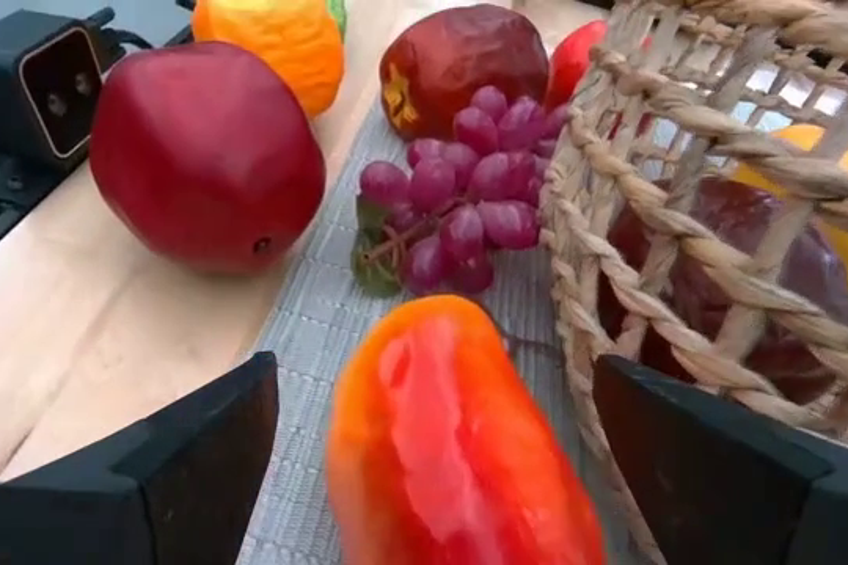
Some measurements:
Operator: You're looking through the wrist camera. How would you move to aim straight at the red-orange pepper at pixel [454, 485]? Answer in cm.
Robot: right: 0.2 / down: 2.1
